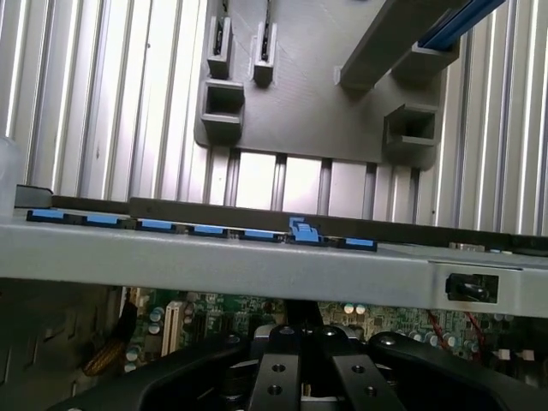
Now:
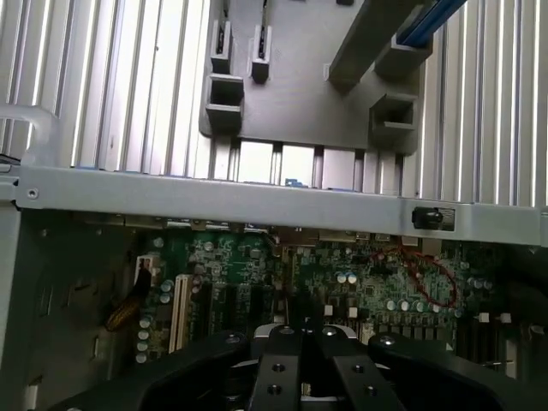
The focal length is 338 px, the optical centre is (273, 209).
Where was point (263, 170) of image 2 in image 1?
[264, 185]
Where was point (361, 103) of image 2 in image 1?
[375, 111]
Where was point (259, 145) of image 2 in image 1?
[261, 156]
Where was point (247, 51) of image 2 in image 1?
[248, 51]
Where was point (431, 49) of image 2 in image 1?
[457, 53]
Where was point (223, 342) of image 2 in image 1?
on the gripper
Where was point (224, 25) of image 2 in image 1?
[223, 22]
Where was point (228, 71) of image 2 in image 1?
[226, 75]
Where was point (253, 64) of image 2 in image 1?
[256, 67]
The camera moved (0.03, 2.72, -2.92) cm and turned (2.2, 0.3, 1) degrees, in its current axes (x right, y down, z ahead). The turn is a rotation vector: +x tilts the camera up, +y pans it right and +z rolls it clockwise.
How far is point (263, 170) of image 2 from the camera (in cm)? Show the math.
In image 1: (264, 185)
Lens distortion: small
Without the rotation = (264, 185) rotated by (-2.2, -0.3, -1) degrees = (262, 198)
Disparity in y = 198 − 170 = 28 px
Pixels from centre = 198 − 209 = -11 px
Depth = (focal length × move down − pixels from centre × move ahead) / disparity = (338 × 2.72 − (-11) × (-2.92)) / 28 = (919.36 − 32.12) / 28 = 887.24 / 28 = 31.7 cm
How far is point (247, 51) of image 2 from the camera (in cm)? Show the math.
In image 1: (248, 51)
Lens distortion: small
Without the rotation = (248, 51) rotated by (-2.2, -0.3, -1) degrees = (244, 67)
Disparity in y = 67 − 51 = 16 px
Pixels from centre = 67 − 209 = -142 px
Depth = (focal length × move down − pixels from centre × move ahead) / disparity = (338 × 2.72 − (-142) × (-2.92)) / 16 = (919.36 − 414.64) / 16 = 504.72 / 16 = 31.5 cm
